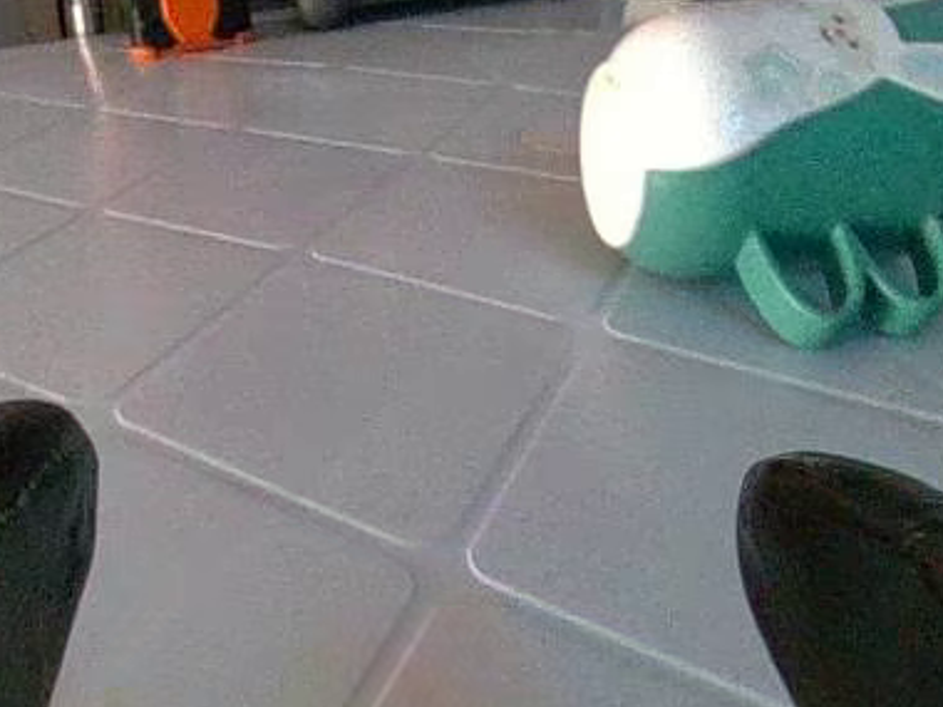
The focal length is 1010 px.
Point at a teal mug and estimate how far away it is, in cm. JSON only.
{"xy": [758, 135], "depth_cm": 26.3}
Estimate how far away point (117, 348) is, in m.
0.303
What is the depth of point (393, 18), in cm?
65.3
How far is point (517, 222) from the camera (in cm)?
35.9
